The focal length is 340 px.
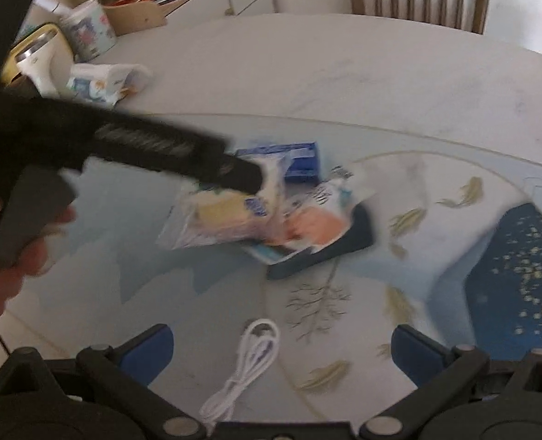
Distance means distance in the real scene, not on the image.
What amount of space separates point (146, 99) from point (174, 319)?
11.91 inches

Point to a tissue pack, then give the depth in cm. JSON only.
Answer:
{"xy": [106, 81], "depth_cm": 35.7}

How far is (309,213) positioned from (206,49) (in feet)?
1.191

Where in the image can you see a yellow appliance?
(68,47)

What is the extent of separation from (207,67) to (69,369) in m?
0.423

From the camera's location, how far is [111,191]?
30.9 centimetres

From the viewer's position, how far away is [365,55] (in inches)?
14.80

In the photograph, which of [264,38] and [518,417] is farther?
[264,38]

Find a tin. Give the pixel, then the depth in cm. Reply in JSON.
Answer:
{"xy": [88, 31], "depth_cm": 53.2}

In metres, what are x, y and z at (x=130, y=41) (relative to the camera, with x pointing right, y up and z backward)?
(-0.281, 0.360, -0.578)

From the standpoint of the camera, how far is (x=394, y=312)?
0.635ft

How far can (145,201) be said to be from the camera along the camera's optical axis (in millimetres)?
289

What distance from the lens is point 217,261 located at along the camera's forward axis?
0.236m

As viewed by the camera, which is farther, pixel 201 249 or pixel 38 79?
pixel 38 79

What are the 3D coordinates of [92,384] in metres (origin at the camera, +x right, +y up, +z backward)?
(-0.045, -0.039, -0.069)

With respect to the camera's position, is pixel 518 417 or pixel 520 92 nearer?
pixel 518 417

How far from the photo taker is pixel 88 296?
0.242 metres

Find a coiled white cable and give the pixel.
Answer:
(245, 370)

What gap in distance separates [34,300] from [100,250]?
85 millimetres

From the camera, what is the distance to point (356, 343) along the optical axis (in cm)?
18.7

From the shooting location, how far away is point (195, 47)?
1.546 ft
